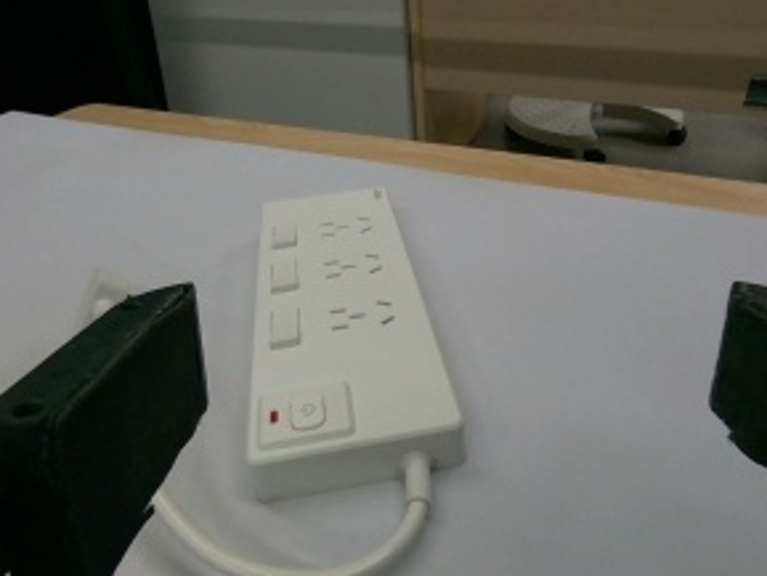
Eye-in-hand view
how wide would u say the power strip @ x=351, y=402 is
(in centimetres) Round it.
~8 centimetres
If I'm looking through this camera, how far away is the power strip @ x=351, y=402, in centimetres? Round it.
~24 centimetres
